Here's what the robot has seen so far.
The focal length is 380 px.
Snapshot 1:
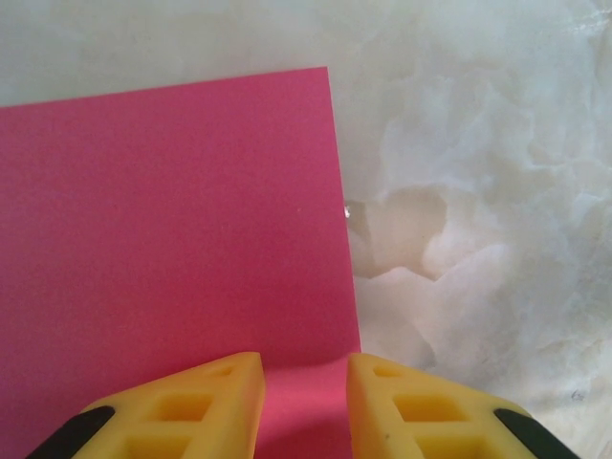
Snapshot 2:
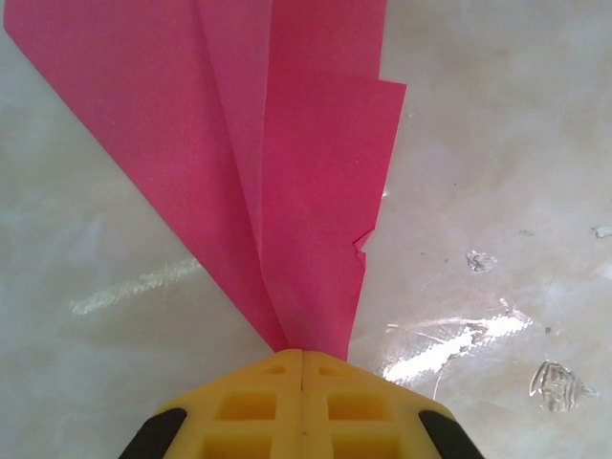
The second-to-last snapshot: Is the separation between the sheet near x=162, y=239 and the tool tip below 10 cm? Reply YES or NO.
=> YES.
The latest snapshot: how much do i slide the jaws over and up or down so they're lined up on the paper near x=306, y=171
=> Right by 0.1 cm; up by 4.2 cm.
